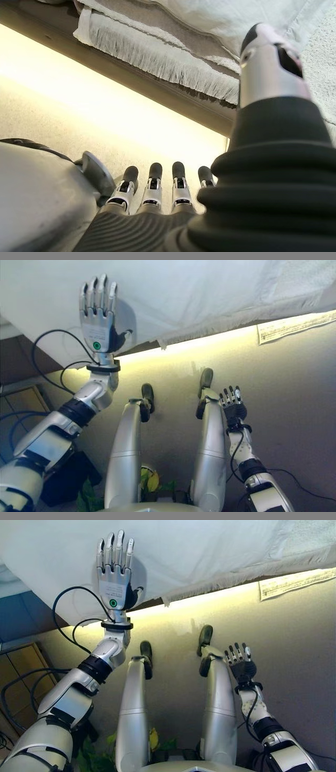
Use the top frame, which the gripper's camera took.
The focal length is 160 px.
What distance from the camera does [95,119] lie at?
1.442 feet

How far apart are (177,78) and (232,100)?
0.123 meters

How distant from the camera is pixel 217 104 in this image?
1.160ft

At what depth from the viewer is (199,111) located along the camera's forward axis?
380 millimetres

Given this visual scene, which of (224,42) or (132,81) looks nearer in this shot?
(224,42)

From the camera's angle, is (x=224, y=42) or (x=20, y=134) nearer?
(x=224, y=42)

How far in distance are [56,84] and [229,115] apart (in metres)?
0.456

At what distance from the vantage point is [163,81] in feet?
1.132

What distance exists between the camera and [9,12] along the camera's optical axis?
1.018ft

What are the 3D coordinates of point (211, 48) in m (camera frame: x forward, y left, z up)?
(0.281, -0.084, 0.138)

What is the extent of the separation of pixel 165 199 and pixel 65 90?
0.400 metres

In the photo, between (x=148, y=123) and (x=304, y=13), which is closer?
(x=304, y=13)

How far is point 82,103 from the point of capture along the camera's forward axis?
443 mm

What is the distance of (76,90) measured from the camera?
44.8 centimetres

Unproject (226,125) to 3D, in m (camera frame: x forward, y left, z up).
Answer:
(0.393, -0.155, 0.004)

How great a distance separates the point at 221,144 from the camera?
1.681 ft

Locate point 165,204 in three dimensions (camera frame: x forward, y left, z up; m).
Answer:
(0.422, -0.003, -0.204)

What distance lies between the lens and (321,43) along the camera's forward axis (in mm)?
302

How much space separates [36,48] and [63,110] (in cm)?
16.5

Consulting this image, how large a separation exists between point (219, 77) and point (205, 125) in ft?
0.488

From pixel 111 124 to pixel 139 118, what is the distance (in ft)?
0.275
